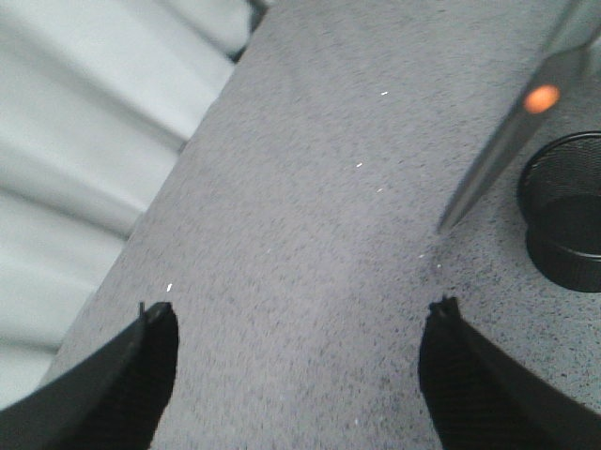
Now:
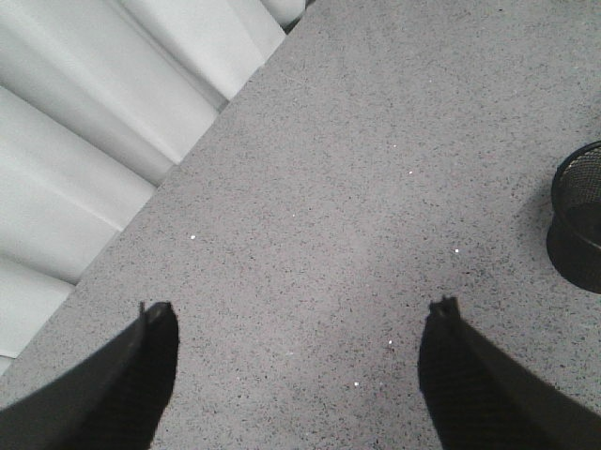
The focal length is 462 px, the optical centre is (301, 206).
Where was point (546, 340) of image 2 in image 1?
[543, 350]
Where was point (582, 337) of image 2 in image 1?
[579, 342]
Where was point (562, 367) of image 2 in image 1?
[564, 375]
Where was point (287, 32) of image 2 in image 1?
[236, 62]
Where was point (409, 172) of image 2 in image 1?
[379, 190]
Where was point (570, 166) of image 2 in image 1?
[537, 163]
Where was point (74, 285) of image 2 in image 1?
[55, 355]
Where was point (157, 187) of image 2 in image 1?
[126, 240]
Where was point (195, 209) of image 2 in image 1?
[168, 259]
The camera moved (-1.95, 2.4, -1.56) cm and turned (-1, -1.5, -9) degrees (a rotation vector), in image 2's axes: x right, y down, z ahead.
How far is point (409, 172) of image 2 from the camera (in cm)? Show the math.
In image 1: (379, 190)
Lens distortion: small
Without the rotation = (379, 190) rotated by (1, 1.5, 9) degrees = (394, 195)
Shift in y = 195 − 172 = 23 px
Pixels from centre = 195 − 206 = -11 px
Depth = (focal length × move down − pixels from centre × move ahead) ÷ shift = (462 × 2.4 − (-11) × (-1.56)) ÷ 23 = (1108.8 − 17.16) ÷ 23 = 1091.64 ÷ 23 = 47.5 cm
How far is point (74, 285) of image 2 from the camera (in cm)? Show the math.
In image 1: (55, 355)
Lens distortion: small
Without the rotation = (55, 355) rotated by (1, 1.5, 9) degrees = (52, 306)
Shift in x = 52 − 74 = -22 px
Pixels from centre = 52 − 301 = -249 px
Depth = (focal length × move right − pixels from centre × move ahead) ÷ shift = (462 × (-1.95) − (-249) × (-1.56)) ÷ (-22) = (-900.9 − 388.44) ÷ (-22) = -1289.34 ÷ (-22) = 58.6 cm
